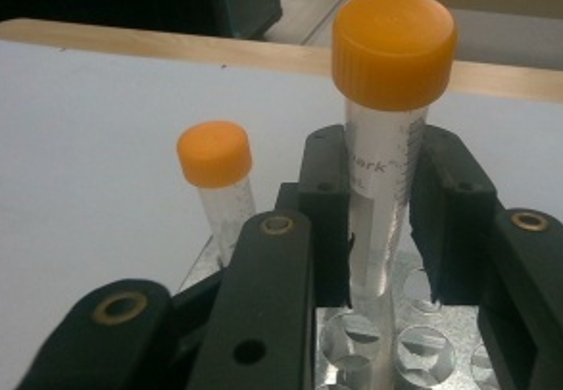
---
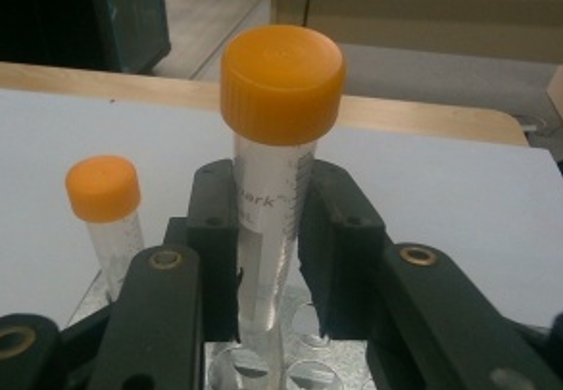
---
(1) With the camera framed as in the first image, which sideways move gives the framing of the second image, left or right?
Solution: Right
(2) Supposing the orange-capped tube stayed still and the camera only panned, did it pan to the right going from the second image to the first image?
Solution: No
